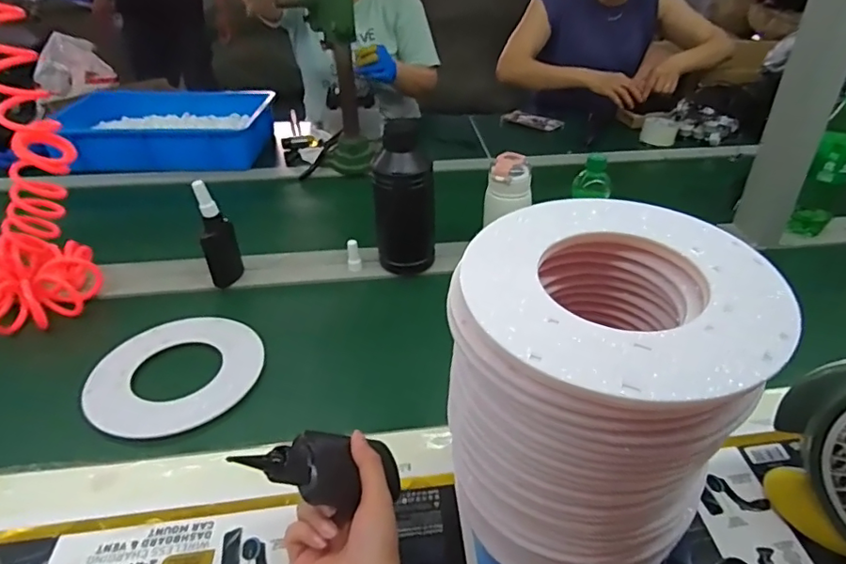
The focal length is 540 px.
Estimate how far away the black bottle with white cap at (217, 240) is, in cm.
76.3
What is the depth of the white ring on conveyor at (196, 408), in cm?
64.9
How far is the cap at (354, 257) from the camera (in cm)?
82.2
